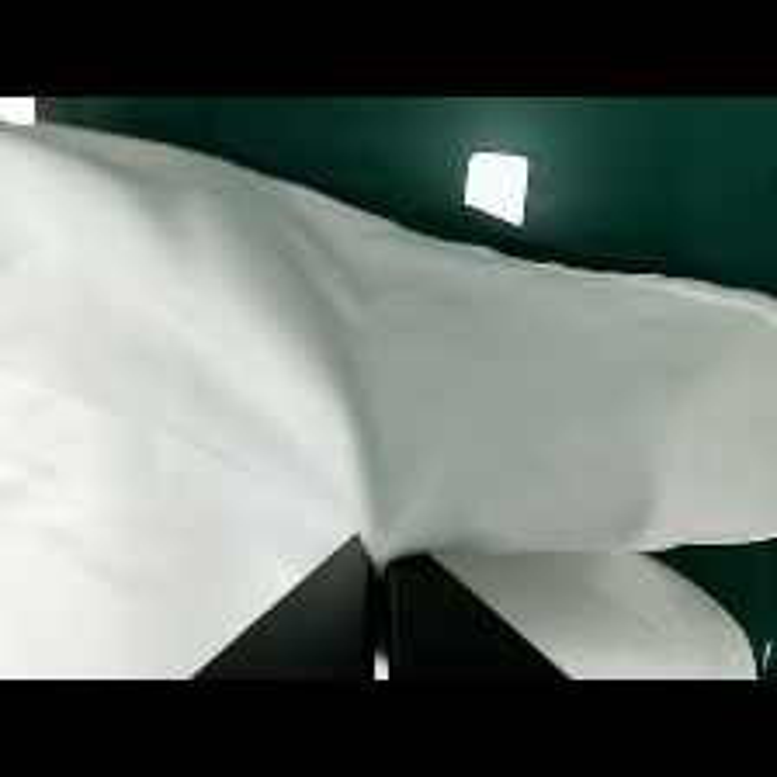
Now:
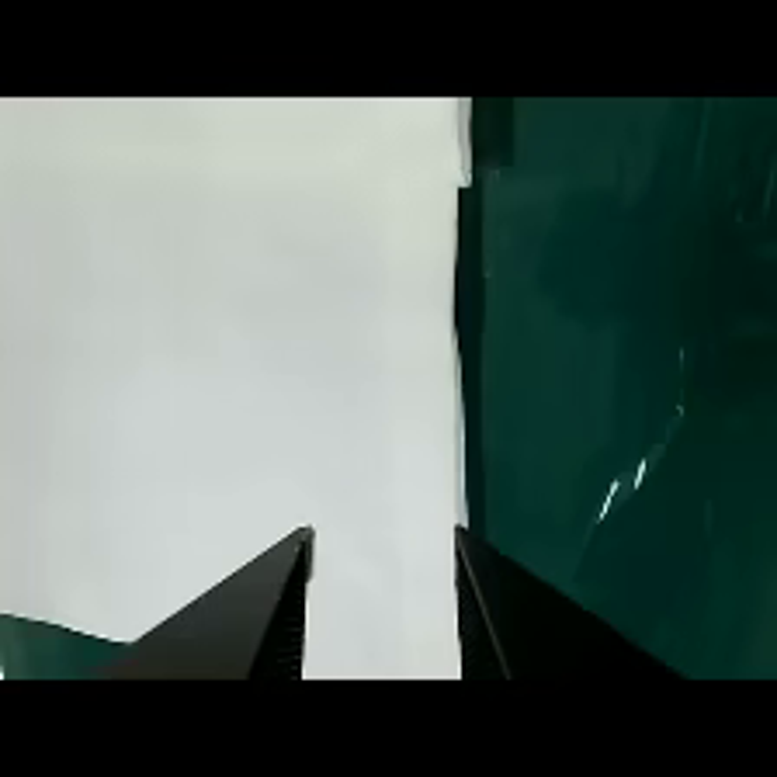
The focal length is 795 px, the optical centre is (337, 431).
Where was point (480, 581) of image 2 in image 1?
on the gripper
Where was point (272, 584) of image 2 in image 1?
on the gripper
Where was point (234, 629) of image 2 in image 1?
on the gripper
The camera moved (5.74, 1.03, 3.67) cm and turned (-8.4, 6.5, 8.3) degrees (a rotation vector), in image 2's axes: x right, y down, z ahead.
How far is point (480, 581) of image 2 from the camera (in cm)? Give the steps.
Same point in image 1: it moves with the camera, so can't triangulate
Estimated depth ≈ 13.7 cm
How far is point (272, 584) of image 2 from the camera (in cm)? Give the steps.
Same point in image 1: it moves with the camera, so can't triangulate
Estimated depth ≈ 13.7 cm
